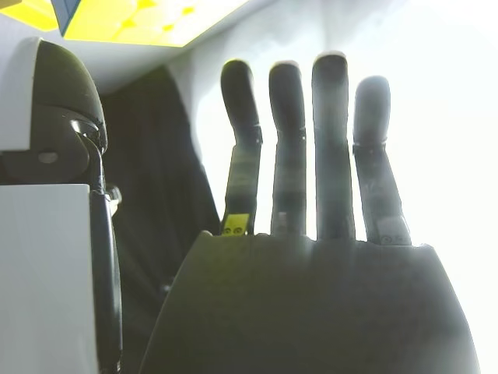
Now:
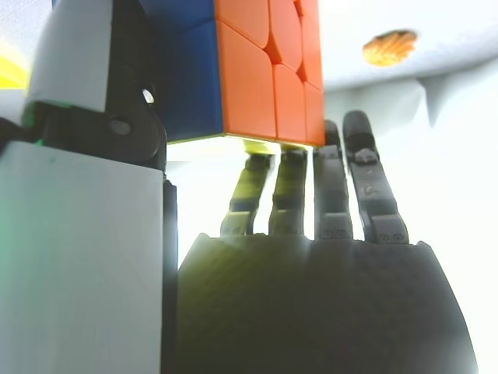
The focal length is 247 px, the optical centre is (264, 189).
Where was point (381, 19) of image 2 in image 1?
out of view
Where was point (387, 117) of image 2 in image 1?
[384, 29]
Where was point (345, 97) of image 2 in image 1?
[342, 17]
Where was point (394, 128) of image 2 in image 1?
[391, 39]
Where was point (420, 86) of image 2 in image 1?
out of view
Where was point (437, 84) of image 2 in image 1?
out of view
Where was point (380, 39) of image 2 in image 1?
out of view
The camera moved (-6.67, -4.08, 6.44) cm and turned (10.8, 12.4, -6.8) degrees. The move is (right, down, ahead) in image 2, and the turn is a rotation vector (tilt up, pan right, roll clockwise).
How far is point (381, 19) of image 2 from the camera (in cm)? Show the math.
Match in image 1: out of view, so can't triangulate
Estimated depth ≈ 19.0 cm
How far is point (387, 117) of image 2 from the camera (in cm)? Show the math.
Match in image 1: (384, 29)
Lens distortion: too large to triangulate
Estimated depth ≈ 36.3 cm
